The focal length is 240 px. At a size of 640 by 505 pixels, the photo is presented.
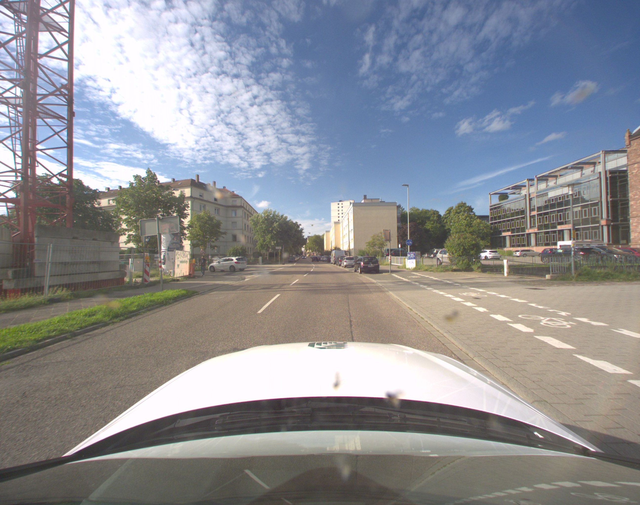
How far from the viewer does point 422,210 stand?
6918cm

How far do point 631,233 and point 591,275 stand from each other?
39511 millimetres

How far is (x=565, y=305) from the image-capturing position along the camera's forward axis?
6209 mm

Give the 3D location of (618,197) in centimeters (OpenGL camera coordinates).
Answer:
(4647, 840, -3779)

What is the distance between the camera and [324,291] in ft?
32.1

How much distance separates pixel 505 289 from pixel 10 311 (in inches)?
647

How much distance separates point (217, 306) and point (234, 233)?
55057 mm

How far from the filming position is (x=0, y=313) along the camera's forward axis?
685 cm

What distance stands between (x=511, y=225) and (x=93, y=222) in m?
75.9

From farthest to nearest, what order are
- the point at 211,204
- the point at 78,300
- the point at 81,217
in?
the point at 211,204 → the point at 81,217 → the point at 78,300

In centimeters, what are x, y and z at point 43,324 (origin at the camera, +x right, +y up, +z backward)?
(-628, -162, -535)

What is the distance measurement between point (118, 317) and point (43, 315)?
7.12 feet

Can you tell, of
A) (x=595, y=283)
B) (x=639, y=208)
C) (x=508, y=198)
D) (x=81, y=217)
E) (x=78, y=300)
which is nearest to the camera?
(x=78, y=300)

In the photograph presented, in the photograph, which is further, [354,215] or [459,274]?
[354,215]

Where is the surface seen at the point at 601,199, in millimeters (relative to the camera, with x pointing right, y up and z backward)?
(44648, 8263, -38648)

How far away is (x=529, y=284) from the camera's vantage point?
35.2ft

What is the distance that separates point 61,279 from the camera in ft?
34.1

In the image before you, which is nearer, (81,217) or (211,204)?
(81,217)

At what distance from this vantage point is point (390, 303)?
7.13 meters

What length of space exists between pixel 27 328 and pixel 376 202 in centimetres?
6703

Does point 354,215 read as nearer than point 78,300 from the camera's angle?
No

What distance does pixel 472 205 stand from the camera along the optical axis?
68.4 meters

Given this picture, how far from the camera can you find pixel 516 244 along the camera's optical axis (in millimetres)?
56383
